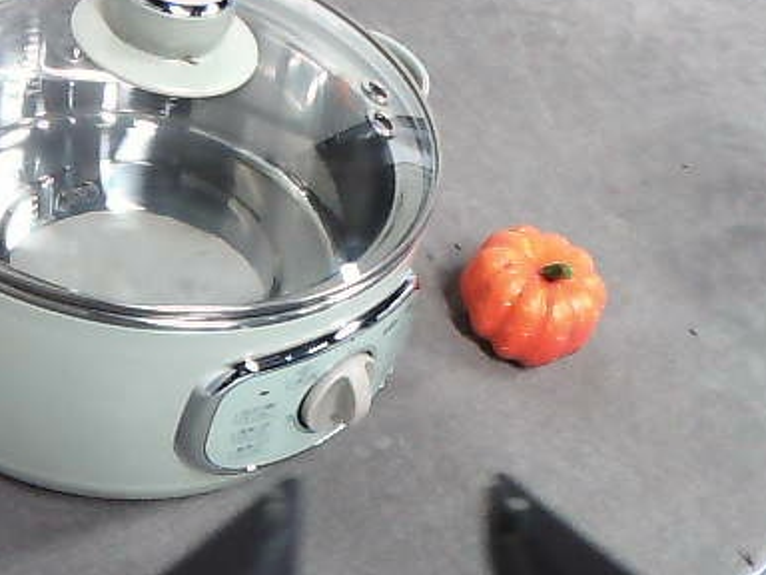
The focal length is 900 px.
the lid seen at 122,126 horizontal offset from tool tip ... Left by 0.136 m.
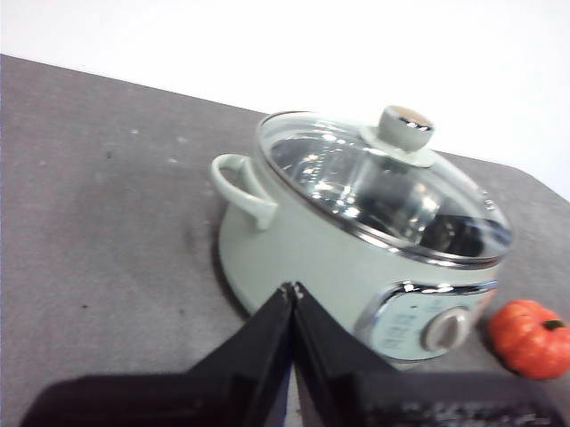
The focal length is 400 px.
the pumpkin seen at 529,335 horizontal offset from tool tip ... Right by 0.238 m.
